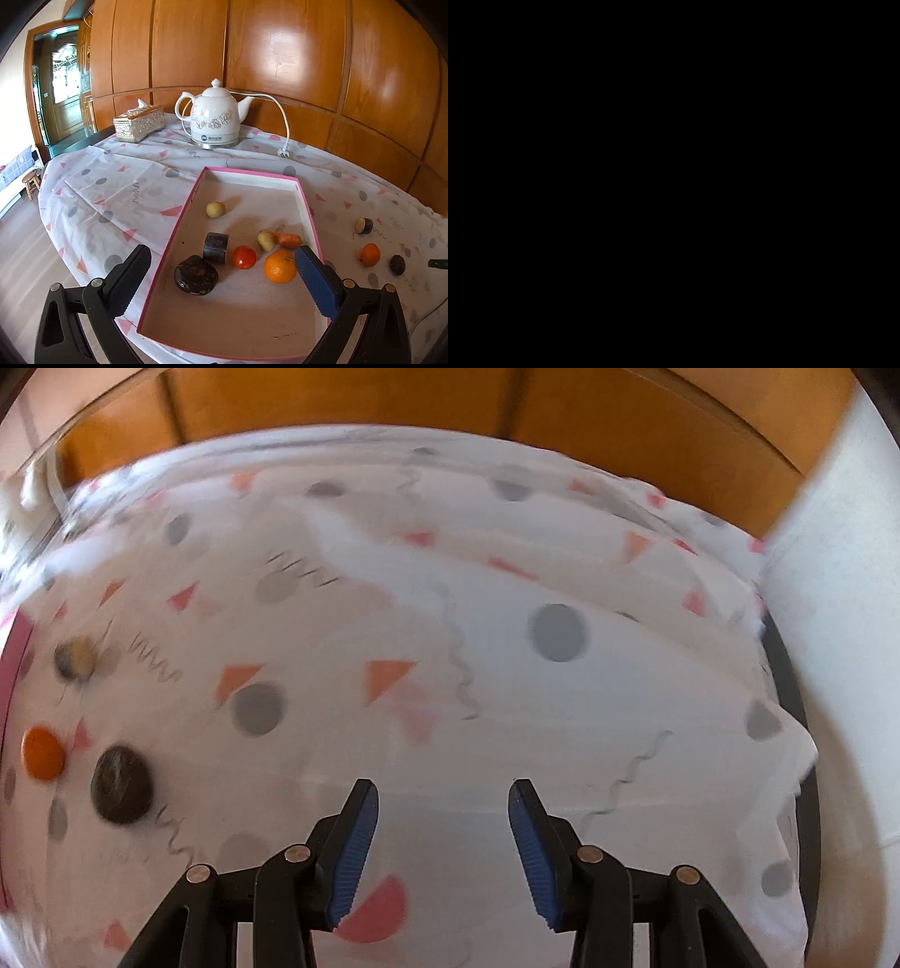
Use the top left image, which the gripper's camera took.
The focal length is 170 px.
Prompt: How much distance lies between the carrot at (288, 240) and the dark cylinder at (216, 247), point to point?
Response: Approx. 10.1 cm.

Prompt: From where this photo was taken, how far away is the orange at (280, 267)?
Response: Approx. 16.9 cm.

Prompt: distance camera the pale ball at (216, 209)
Response: Approx. 25.4 cm.

Prompt: Can you see whether the cloth at (118, 179) or the tomato at (244, 256) is farther from the camera?
Response: The cloth.

Prompt: What distance separates the small potato at (266, 241) from the camera?
Response: Approx. 20.7 cm.

Prompt: Depth estimate for the dark cylinder at (216, 247), please.
Response: Approx. 18.6 cm.

